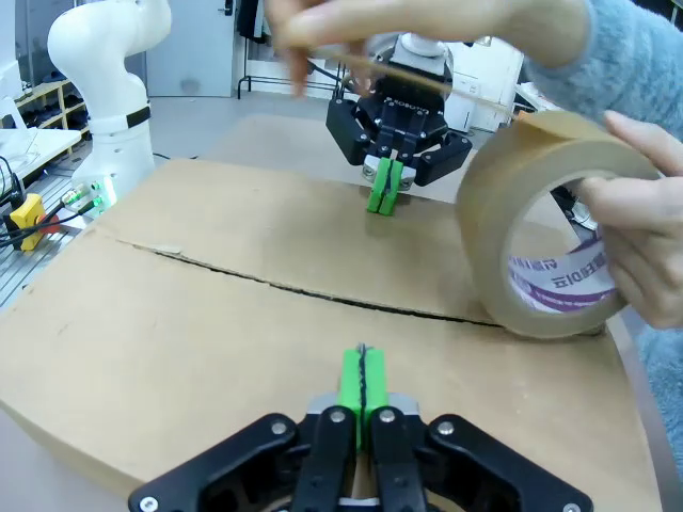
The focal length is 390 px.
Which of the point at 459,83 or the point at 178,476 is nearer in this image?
the point at 178,476

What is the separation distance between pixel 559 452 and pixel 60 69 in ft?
2.224

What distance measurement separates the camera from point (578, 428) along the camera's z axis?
0.145 m

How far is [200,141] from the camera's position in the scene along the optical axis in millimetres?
2663

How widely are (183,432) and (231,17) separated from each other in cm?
401.5

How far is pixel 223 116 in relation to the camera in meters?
3.157

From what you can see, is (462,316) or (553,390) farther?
(462,316)

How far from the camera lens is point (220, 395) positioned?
143 mm

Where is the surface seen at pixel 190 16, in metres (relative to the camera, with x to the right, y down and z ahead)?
(-1.551, -2.533, 3.091)

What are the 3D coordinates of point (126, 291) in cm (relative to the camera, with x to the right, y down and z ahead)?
(-11.3, 1.4, 17.7)

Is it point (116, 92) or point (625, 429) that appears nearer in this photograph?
point (625, 429)

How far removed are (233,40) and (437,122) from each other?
3.806 metres

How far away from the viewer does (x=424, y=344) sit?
181mm

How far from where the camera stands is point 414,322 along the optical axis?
19.2cm

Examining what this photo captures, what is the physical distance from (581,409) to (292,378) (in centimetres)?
14.2

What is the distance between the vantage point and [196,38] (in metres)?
3.241

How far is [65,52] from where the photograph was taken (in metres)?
0.365

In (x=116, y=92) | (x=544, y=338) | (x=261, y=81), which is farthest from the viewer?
(x=261, y=81)

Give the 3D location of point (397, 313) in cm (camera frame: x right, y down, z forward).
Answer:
(2.9, 2.6, 19.8)

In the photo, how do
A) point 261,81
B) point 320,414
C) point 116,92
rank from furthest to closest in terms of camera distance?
1. point 261,81
2. point 116,92
3. point 320,414

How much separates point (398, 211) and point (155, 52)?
434.9cm

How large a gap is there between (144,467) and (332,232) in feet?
0.592

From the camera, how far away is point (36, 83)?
2058 millimetres
